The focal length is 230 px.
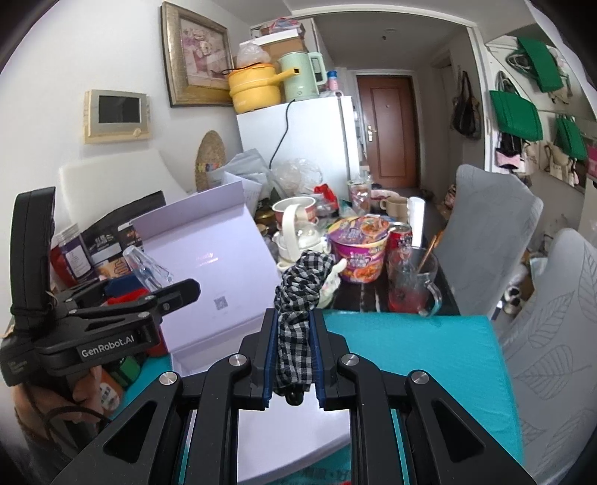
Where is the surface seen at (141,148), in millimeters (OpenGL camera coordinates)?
(-447, 312, -518)

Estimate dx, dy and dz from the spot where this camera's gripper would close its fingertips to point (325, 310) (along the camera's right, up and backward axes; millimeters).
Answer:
(58, -67, -285)

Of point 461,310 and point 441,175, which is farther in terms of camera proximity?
point 441,175

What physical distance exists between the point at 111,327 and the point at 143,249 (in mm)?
343

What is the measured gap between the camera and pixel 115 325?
0.09m

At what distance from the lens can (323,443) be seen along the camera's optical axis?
0.677 ft

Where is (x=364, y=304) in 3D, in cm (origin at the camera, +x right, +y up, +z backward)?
(13.7, -9.7, -42.1)

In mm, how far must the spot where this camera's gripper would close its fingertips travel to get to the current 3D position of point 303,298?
15

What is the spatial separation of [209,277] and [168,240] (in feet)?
0.38

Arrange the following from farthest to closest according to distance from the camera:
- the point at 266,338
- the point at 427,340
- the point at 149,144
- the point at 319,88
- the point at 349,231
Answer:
the point at 319,88, the point at 149,144, the point at 349,231, the point at 427,340, the point at 266,338

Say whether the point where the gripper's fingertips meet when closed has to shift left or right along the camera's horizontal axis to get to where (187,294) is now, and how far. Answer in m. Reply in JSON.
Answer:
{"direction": "left", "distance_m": 0.081}

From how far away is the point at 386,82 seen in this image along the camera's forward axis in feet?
8.67

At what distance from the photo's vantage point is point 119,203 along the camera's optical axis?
456 mm

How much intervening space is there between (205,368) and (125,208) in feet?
1.09

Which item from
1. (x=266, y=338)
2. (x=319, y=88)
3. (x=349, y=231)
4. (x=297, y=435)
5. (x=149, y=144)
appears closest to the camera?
(x=266, y=338)

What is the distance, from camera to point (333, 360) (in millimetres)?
72

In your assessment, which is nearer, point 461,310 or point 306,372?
point 306,372

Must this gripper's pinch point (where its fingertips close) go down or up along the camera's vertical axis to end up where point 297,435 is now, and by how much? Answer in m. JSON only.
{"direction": "down", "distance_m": 0.188}

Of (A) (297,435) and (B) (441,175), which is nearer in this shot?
(A) (297,435)

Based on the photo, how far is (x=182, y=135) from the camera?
26.48 inches

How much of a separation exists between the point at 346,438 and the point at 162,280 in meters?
0.24

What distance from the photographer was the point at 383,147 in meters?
3.25

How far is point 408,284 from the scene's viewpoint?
325 millimetres

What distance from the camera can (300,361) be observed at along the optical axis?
101mm

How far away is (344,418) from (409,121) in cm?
396.0

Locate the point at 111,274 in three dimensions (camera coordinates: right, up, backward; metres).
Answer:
(-0.371, -0.041, -0.360)

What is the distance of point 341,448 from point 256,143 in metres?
1.04
